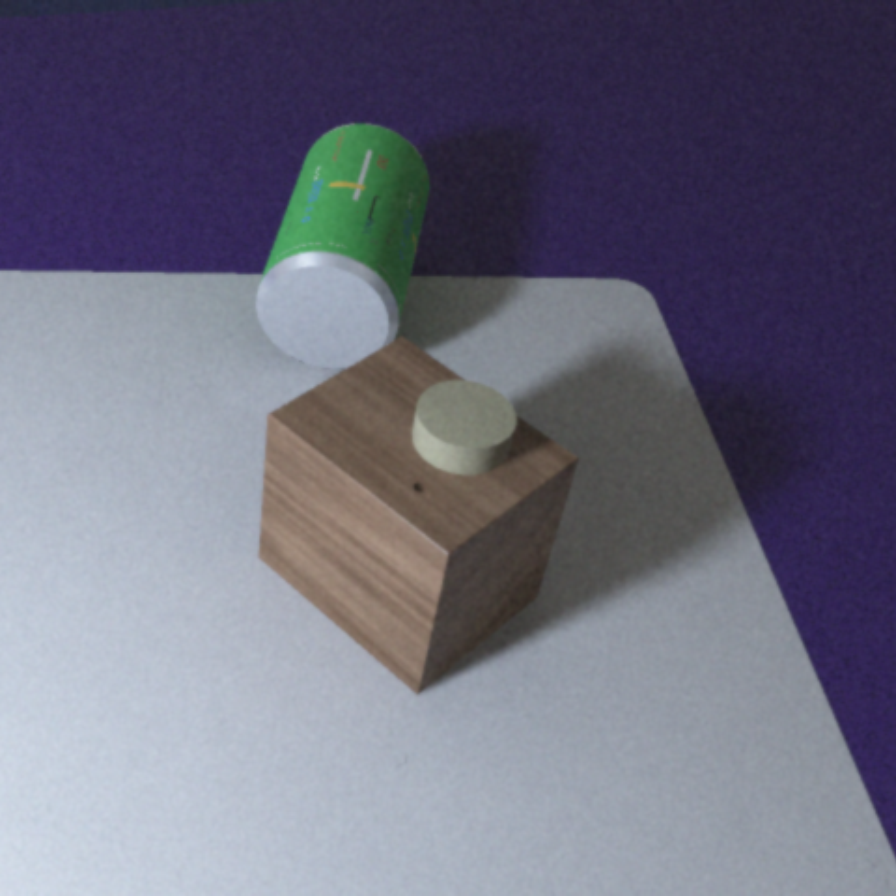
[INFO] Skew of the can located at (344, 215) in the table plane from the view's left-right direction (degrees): 84
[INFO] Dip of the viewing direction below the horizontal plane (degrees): 43
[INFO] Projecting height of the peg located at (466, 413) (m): 0.013
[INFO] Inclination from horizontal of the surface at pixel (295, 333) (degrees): 90
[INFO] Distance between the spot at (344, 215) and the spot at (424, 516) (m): 0.198
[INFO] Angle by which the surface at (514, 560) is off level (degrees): 90
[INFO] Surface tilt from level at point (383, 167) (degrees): 20
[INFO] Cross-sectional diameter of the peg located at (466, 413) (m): 0.036
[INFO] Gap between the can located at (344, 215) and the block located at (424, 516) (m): 0.061
